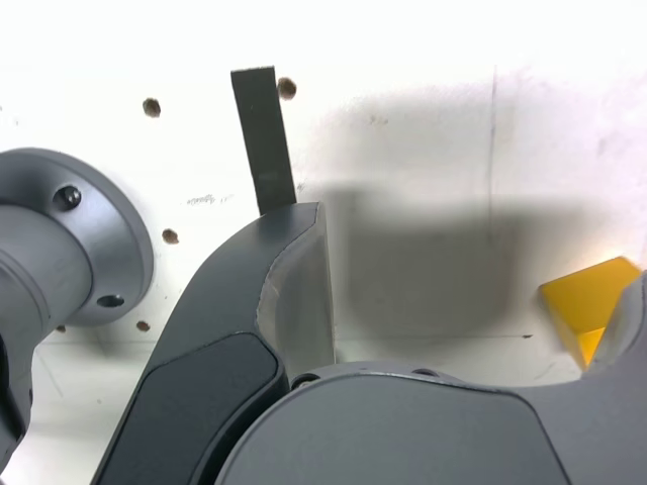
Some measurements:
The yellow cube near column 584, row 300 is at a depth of 18.2 centimeters.
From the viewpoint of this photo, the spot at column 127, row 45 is 17.0 centimeters away.
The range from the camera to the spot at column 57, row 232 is 18.6 centimeters.
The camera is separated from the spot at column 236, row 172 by 19.1 centimeters.
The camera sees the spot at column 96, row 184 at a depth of 19.3 centimeters.
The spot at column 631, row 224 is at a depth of 18.3 centimeters.
